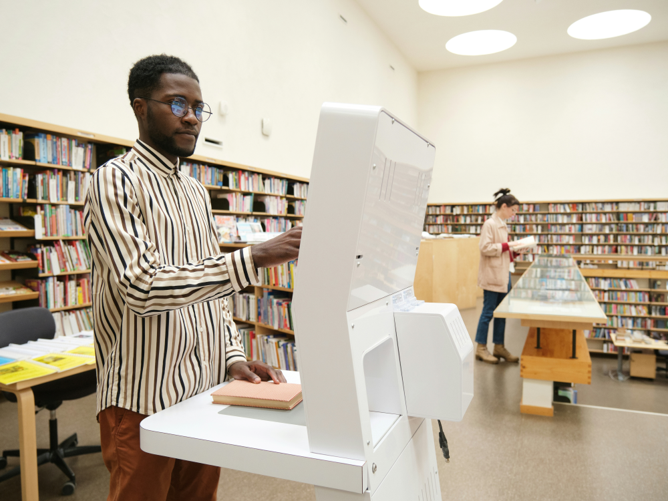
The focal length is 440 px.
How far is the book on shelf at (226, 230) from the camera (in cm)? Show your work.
Opposite edges: (226, 215), (226, 242)
True size ≈ 28.8 cm
Apparent size = 242 - 215 = 27 px
Distance from the camera = focal length · true size / apparent size = 440 · 28.8 / 27 = 469.3 cm
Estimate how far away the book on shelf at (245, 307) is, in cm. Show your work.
Opposite edges: (244, 293), (244, 320)
True size ≈ 24.0 cm
Apparent size = 320 - 293 = 27 px
Distance from the camera = focal length · true size / apparent size = 440 · 24.0 / 27 = 391.1 cm
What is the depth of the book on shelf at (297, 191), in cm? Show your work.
Opposite edges: (287, 190), (307, 190)
True size ≈ 30.6 cm
Apparent size = 307 - 287 = 20 px
Distance from the camera = focal length · true size / apparent size = 440 · 30.6 / 20 = 673.2 cm
